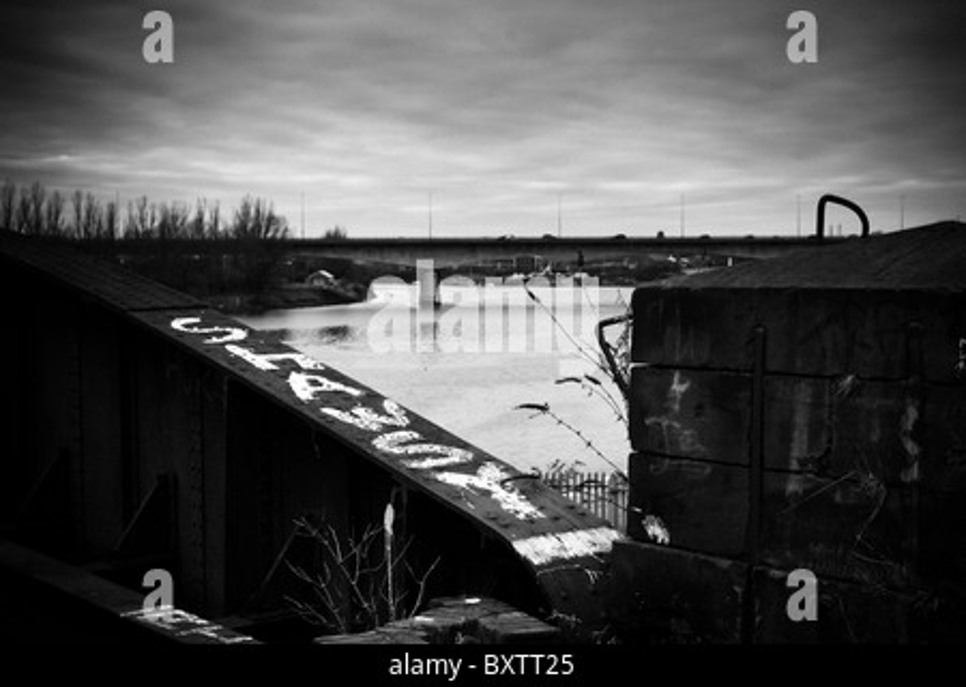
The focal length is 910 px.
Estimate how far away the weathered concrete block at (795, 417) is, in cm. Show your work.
Endpoints: (799, 377), (799, 470)
Physical size ≈ 37.0 cm
Size in the image = 470 - 377 = 93 px
Depth = focal length × physical size / size in the image = 910 × 37.0 / 93 = 362.0 cm
